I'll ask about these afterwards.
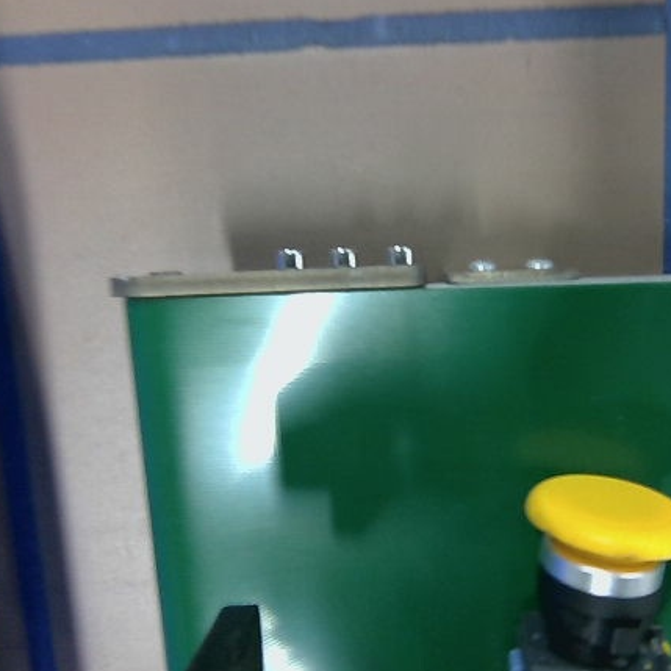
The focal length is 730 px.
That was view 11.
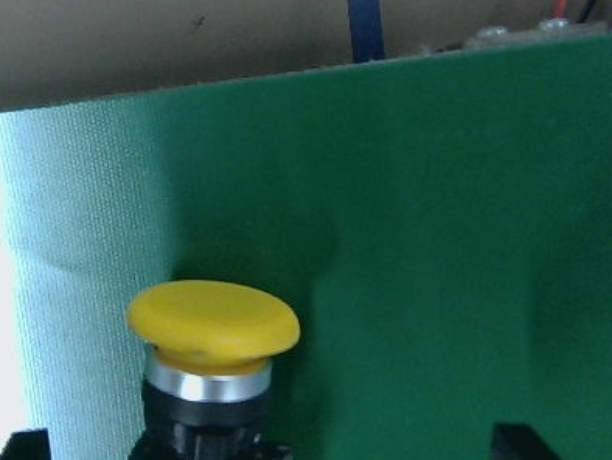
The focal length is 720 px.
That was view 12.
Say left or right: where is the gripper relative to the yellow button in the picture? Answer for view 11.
left
